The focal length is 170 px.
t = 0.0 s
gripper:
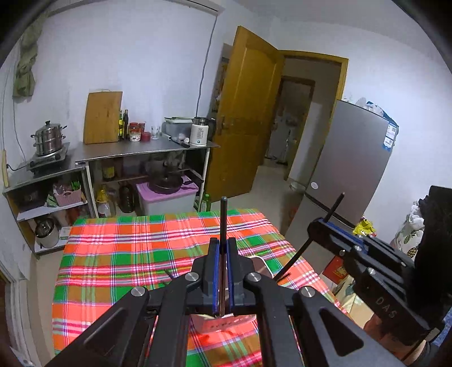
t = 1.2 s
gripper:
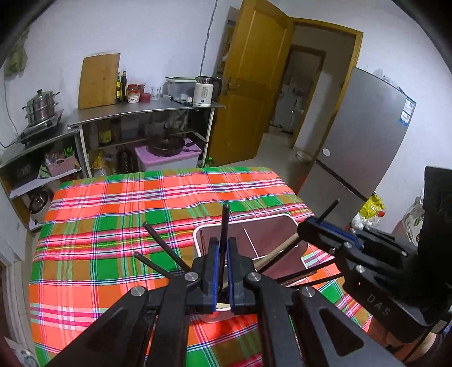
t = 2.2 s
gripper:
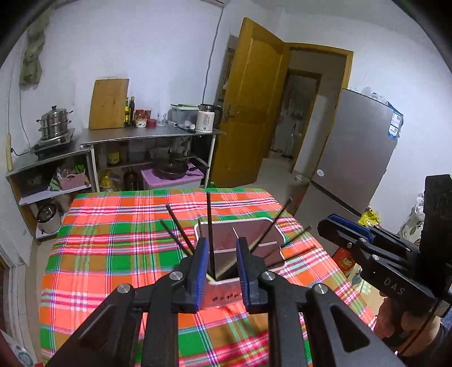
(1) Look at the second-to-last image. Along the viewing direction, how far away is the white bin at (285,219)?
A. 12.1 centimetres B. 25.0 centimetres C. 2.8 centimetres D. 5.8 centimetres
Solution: B
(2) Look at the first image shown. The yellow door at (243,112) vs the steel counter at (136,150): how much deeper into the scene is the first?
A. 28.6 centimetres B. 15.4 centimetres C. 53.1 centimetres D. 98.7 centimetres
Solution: C
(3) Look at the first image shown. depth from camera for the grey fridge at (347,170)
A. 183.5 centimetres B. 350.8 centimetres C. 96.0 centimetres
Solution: C
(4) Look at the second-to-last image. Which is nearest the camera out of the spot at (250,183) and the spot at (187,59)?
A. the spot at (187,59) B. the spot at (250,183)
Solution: B
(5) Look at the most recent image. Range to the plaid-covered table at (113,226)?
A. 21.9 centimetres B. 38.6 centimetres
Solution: B
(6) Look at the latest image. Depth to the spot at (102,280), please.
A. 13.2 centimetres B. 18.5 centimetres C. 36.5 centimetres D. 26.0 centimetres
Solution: D
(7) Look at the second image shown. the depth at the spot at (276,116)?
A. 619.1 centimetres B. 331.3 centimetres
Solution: B
